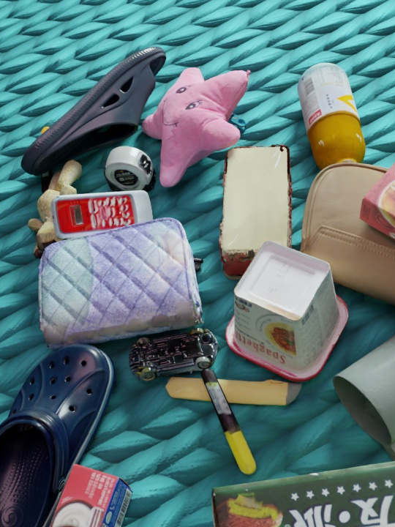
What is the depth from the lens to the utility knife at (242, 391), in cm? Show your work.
Edge pixels: (165, 389), (298, 393)
Actual size across the view ≈ 14.9 cm
Apparent size = √((298 − 165)² + (393 − 389)²) = 133 px
Focal length ≈ 670 px
Distance = focal length × actual size / apparent size = 670 × 14.9 / 133 = 75.1 cm
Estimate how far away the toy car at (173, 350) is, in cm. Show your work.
Edge pixels: (128, 361), (217, 345)
Actual size across the view ≈ 10.5 cm
Apparent size = √((217 − 128)² + (361 − 345)²) = 90 px
Distance = focal length × actual size / apparent size = 670 × 10.5 / 90 = 78.2 cm
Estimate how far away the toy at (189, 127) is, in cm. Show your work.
Edge pixels: (152, 137), (249, 71)
Actual size across the view ≈ 16.2 cm
Apparent size = √((249 − 152)² + (137 − 71)²) = 117 px
Distance = focal length × actual size / apparent size = 670 × 16.2 / 117 = 92.8 cm
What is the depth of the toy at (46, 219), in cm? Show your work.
Edge pixels: (74, 160), (35, 256)
Actual size across the view ≈ 14.4 cm
Apparent size = √((74 − 35)² + (256 − 160)²) = 104 px
Distance = focal length × actual size / apparent size = 670 × 14.4 / 104 = 92.8 cm
